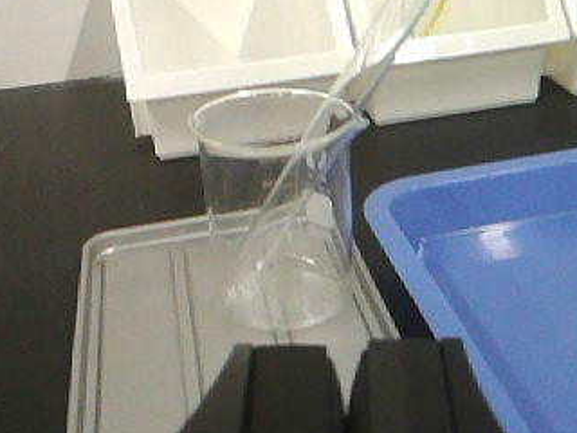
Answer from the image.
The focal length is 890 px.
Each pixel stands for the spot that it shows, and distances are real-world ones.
The segment joining pixel <395, 170> and pixel <363, 8> has a length of 4.7 inches.
Between pixel <395, 170> and pixel <375, 206>, the greater distance from the camera belongs to pixel <395, 170>.
In this image, the depth of pixel <141, 329> is roughly 17.2 inches.
The distance from the camera to pixel <363, 8> is 23.8 inches.
